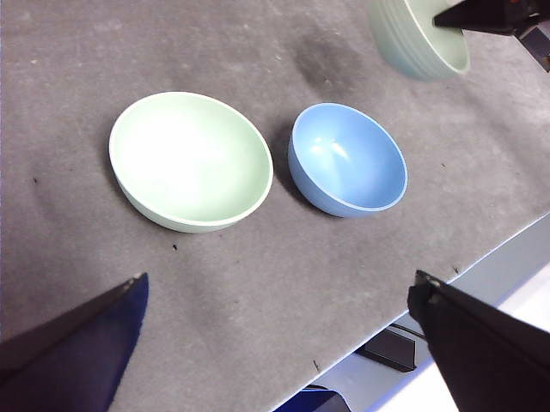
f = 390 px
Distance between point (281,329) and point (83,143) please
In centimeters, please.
approx. 24.4 cm
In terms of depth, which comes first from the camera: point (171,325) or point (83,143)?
point (171,325)
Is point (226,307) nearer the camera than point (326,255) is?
yes
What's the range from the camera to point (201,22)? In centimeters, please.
approx. 49.9 cm
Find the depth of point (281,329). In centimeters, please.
approx. 34.3 cm
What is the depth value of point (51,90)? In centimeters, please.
approx. 37.0 cm
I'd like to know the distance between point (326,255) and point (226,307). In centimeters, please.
approx. 12.1 cm
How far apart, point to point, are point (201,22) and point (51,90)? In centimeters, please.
approx. 21.3 cm
